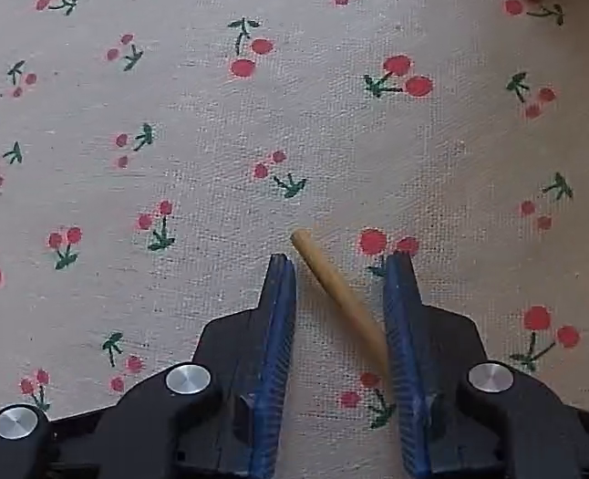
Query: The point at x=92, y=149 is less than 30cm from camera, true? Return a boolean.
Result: true
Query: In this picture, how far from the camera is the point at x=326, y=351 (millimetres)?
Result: Depth: 127mm.
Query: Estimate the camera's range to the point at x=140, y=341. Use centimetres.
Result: Somewhere near 13.5cm.
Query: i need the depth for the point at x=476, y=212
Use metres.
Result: Approximately 0.129m.
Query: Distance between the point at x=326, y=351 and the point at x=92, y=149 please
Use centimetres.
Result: The distance is about 8.3cm.
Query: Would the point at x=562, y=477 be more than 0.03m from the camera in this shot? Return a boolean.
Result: true
